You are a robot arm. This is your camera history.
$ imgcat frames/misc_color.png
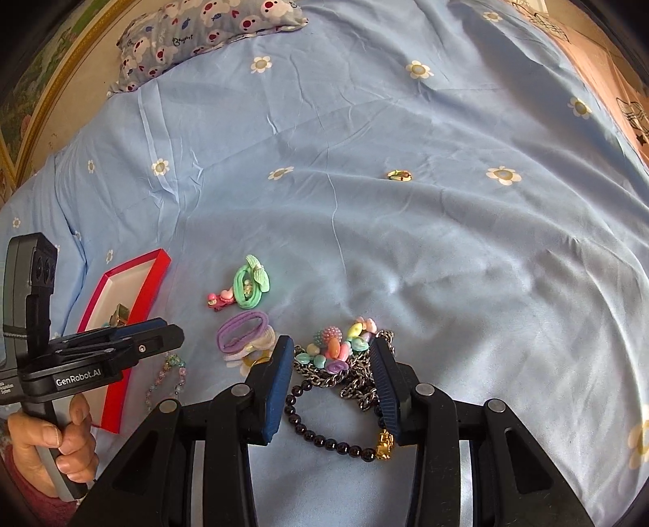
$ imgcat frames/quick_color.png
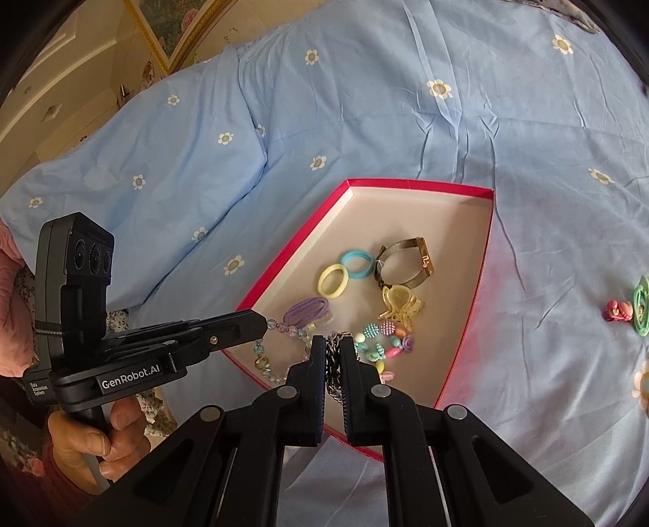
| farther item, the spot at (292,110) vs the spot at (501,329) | the spot at (292,110) |
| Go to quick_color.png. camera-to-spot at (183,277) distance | 0.49 m |
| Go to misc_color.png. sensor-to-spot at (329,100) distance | 0.39 m |
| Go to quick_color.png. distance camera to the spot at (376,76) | 0.39 m |
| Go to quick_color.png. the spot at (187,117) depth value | 0.59 m |
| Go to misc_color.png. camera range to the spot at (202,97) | 0.40 m |
